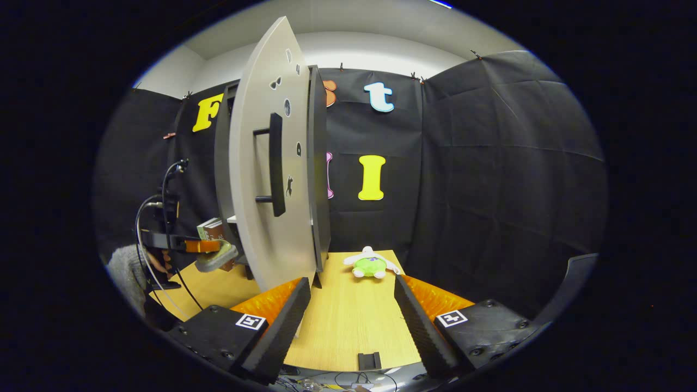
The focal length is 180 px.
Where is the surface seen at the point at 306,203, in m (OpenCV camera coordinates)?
(-0.129, 0.012, 0.505)

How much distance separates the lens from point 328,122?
981 millimetres

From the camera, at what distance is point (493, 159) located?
24.02 inches

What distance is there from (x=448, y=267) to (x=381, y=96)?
52.65 inches

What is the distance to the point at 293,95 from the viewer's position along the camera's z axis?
0.323m

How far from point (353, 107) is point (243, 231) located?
1.079m

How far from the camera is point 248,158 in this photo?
0.181 m

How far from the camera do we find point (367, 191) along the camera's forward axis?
3.615 feet

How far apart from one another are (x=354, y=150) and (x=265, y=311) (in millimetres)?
1048

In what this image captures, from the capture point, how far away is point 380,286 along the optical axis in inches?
25.72

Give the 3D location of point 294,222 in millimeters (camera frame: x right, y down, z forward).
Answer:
(-125, 57, 377)

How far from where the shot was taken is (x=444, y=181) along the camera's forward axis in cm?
94.3

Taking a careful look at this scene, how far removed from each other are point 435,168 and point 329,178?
680 mm

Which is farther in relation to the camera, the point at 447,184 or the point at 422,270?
the point at 422,270

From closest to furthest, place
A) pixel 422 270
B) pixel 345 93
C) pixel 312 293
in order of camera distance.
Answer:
pixel 312 293 < pixel 345 93 < pixel 422 270

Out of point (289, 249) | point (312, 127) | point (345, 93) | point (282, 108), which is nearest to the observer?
point (282, 108)

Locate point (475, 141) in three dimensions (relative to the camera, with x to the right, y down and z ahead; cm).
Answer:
(65.4, -34.9, 69.2)

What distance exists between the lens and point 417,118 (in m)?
1.032

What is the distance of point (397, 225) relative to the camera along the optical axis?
119.5 cm

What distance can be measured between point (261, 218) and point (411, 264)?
1.317m

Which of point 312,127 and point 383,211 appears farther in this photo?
point 383,211

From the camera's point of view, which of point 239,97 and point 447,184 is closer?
point 239,97

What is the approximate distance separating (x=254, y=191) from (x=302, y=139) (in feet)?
0.993
